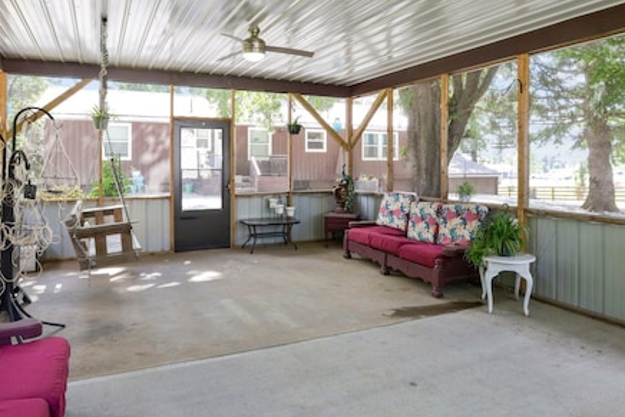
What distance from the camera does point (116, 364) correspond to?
3.20 meters

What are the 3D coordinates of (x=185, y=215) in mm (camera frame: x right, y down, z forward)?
(-2094, 103, 7137)

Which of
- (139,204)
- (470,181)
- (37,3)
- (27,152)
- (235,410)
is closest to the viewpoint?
(235,410)

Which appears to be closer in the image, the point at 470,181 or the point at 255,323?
the point at 255,323

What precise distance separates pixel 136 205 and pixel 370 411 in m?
5.36

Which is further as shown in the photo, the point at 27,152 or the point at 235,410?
the point at 27,152

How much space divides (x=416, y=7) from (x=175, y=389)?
3.72 metres

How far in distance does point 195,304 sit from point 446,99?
4.18 m

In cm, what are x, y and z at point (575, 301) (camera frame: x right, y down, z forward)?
(264, 92, 450)

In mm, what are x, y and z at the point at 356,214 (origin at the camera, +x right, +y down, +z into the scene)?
(779, 84, 7813)

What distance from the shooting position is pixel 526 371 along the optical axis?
316cm

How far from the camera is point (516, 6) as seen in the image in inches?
154

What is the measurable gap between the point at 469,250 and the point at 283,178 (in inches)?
157

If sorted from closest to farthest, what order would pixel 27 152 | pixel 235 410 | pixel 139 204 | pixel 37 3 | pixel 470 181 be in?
pixel 235 410
pixel 37 3
pixel 27 152
pixel 470 181
pixel 139 204

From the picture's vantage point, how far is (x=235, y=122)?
737 cm

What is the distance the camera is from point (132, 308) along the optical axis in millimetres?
4403

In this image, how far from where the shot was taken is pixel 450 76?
592cm

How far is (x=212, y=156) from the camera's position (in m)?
7.30

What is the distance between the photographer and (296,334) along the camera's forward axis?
378cm

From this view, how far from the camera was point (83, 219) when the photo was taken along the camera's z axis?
5385 millimetres

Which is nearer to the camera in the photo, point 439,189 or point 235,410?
point 235,410

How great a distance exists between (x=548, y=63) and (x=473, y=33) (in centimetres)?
86

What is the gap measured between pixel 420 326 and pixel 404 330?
198 millimetres
